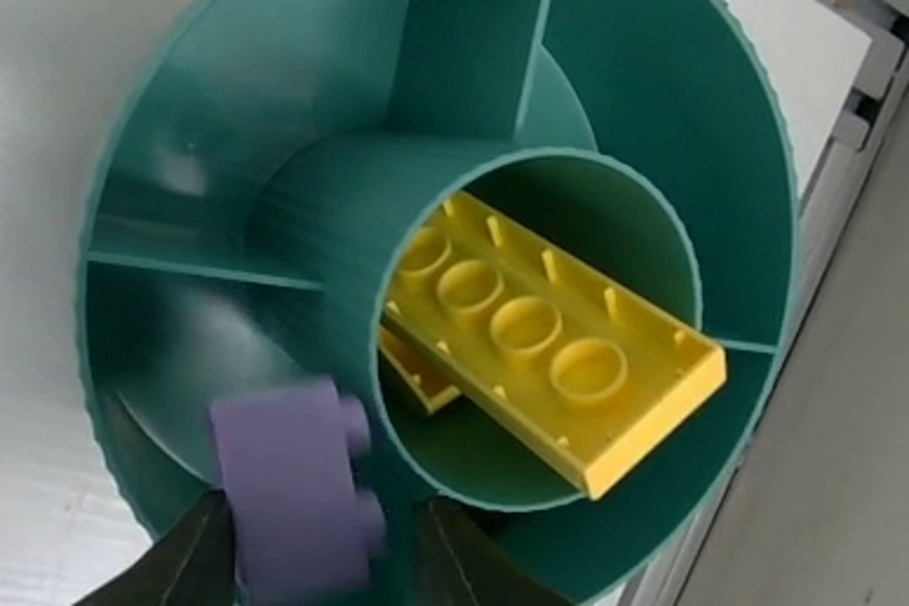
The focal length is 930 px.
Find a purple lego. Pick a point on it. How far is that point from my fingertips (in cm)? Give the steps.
Where the fingertips would meet: pixel (321, 507), depth ≈ 14.9 cm
Purple lego: pixel (308, 527), depth ≈ 14.1 cm
Ahead = object depth - fingertip depth = 14.1 - 14.9 = -0.8 cm
Right of the fingertips ≈ -0.2 cm
Down from the fingertips ≈ 0.2 cm
Straight-line distance = sqrt(ahead^2 + right^2 + down^2) = sqrt((-0.8)^2 + (-0.2)^2 + 0.2^2) = 0.8 cm
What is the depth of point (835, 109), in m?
0.30
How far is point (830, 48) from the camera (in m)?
0.29
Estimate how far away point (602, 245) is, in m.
0.18
